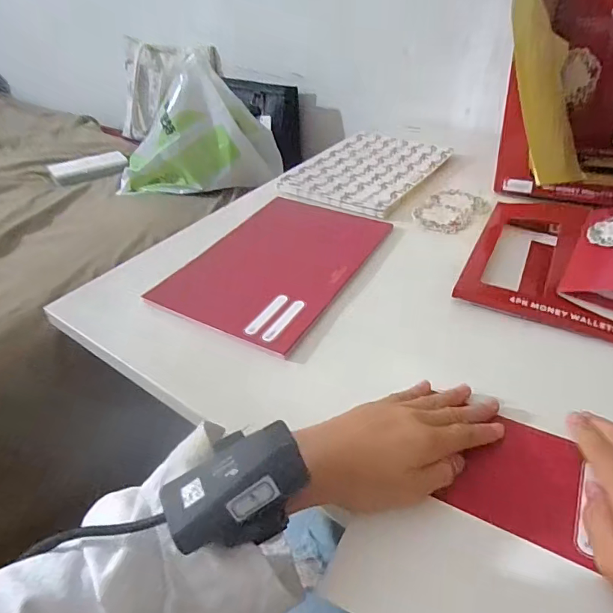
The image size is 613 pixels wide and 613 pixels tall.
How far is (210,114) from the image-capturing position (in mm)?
798

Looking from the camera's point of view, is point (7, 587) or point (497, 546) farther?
point (497, 546)

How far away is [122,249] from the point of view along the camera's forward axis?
735mm

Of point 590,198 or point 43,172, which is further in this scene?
point 43,172

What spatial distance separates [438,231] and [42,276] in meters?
0.578

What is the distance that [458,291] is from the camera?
44.1 centimetres

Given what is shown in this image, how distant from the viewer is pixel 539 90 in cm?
49.8

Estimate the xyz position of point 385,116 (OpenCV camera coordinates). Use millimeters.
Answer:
(166, -400, 930)

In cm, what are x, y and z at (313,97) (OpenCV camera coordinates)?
(1.6, -47.4, 100.1)

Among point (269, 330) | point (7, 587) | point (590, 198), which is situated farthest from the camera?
point (590, 198)

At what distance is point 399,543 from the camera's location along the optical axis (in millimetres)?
262

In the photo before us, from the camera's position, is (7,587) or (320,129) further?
(320,129)

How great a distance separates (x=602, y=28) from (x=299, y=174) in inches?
18.45

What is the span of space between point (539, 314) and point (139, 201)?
0.738 meters

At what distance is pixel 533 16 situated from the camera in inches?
19.27

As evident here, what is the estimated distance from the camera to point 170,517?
0.207 m

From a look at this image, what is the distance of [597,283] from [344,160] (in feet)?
1.385

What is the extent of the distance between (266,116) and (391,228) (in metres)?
0.578

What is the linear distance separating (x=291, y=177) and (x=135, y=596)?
56.2 centimetres

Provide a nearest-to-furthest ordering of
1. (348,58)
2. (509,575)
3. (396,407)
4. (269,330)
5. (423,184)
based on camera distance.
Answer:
(509,575)
(396,407)
(269,330)
(423,184)
(348,58)

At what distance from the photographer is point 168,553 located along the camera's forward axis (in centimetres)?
21.9

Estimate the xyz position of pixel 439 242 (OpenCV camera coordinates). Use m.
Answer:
(0.158, -0.076, 0.526)

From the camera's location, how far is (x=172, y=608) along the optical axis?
21.6cm
